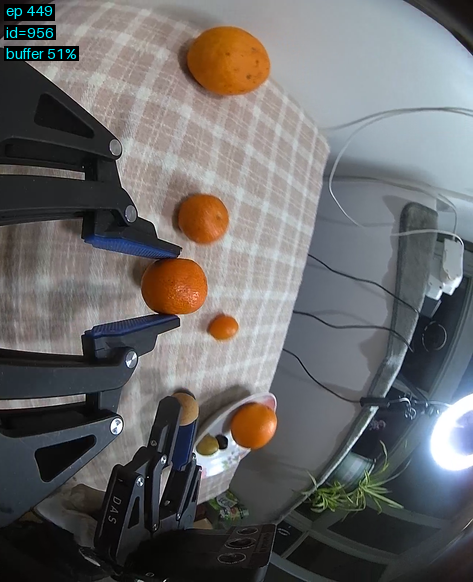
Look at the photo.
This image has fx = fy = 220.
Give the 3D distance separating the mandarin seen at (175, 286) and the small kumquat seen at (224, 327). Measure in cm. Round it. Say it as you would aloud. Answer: Twelve centimetres.
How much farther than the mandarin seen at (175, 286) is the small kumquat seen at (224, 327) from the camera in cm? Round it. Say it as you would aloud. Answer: Eleven centimetres.
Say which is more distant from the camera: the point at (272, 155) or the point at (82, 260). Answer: The point at (272, 155).
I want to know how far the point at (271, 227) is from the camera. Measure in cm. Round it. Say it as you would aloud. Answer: Twenty-four centimetres.
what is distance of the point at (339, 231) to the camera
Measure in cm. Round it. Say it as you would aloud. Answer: Forty-four centimetres.
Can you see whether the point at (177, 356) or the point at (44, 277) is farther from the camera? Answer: The point at (177, 356).
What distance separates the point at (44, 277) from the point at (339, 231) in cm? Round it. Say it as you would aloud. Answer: Fifty-one centimetres.
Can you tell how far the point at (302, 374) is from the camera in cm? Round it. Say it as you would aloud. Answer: Fifty centimetres.
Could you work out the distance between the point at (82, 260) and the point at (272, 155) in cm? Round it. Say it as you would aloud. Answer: Twenty-one centimetres.
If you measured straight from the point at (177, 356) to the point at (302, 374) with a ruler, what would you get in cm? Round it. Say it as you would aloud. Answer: Forty centimetres.
